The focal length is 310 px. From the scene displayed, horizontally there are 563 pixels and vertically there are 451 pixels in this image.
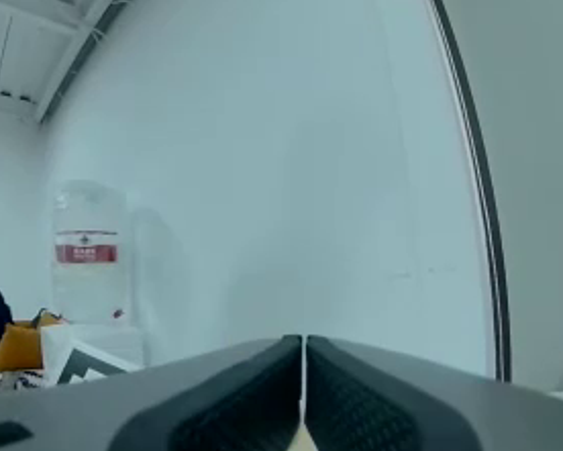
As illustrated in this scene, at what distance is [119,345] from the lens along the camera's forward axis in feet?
3.159

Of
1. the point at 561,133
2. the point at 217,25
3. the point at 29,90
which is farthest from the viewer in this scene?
the point at 29,90

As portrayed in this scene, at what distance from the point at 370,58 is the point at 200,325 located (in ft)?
2.577

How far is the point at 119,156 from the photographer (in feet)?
4.276

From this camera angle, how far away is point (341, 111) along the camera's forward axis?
56.1 cm

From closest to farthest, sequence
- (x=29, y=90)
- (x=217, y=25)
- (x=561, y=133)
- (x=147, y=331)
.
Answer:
(x=561, y=133) → (x=217, y=25) → (x=147, y=331) → (x=29, y=90)

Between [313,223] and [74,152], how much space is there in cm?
209.0

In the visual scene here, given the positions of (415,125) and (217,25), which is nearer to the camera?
(415,125)

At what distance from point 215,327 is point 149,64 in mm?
1108

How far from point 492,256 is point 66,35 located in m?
3.004

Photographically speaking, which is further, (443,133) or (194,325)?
(194,325)

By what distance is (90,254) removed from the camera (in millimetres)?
905

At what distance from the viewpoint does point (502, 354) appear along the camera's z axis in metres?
0.449

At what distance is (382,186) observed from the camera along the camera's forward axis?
50.8cm

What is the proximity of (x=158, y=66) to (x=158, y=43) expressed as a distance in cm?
13.9

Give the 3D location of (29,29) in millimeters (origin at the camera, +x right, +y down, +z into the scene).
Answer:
(-2050, -1480, 1785)

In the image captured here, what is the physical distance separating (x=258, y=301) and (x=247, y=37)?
693 mm

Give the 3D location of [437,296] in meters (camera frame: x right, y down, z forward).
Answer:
(0.239, 0.115, 0.445)

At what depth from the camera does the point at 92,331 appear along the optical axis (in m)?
0.920

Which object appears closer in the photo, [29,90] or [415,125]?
[415,125]

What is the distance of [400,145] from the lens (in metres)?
0.485

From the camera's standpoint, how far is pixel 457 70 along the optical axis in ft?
1.742

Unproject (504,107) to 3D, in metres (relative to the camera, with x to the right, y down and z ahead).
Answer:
(0.435, -0.221, 0.485)
